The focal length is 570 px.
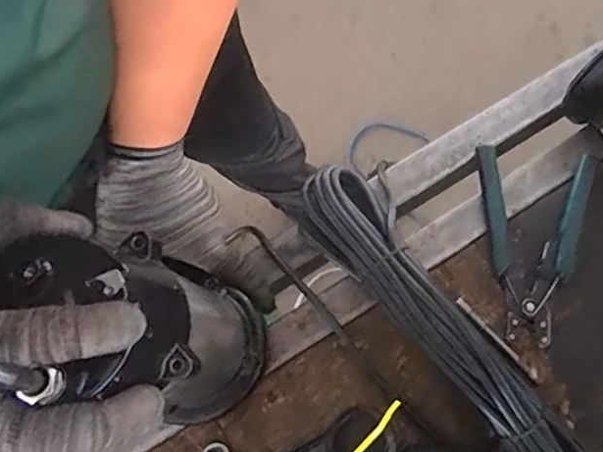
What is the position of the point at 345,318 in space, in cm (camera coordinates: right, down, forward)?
(4.0, 8.1, 50.0)

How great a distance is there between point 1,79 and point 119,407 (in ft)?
0.55

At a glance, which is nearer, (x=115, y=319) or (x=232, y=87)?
(x=115, y=319)

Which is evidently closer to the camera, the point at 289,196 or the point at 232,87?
the point at 232,87

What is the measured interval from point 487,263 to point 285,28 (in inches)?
46.09

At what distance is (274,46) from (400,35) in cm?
33.5

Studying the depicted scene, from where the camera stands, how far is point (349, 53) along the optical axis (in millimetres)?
1515

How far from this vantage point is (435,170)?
0.53m

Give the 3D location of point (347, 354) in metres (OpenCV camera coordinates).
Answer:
(0.042, 0.112, 0.497)

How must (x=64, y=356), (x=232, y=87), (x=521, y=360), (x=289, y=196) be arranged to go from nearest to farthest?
(x=64, y=356) → (x=521, y=360) → (x=232, y=87) → (x=289, y=196)

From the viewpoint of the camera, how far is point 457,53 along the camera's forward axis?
4.891ft

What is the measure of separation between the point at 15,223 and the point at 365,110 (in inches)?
49.40

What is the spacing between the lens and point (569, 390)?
1.510 ft

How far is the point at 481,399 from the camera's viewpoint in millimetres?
433

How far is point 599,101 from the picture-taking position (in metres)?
0.51

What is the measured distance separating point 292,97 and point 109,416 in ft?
4.17

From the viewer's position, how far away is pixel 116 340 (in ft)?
0.90

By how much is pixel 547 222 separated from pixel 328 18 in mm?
1174

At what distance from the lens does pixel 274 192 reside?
1126 mm

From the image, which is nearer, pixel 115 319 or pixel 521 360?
pixel 115 319

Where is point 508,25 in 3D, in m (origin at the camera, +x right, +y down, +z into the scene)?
(0.554, -0.540, 1.461)

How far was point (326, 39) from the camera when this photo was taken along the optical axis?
59.90 inches

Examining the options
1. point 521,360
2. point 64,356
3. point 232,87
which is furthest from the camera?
point 232,87
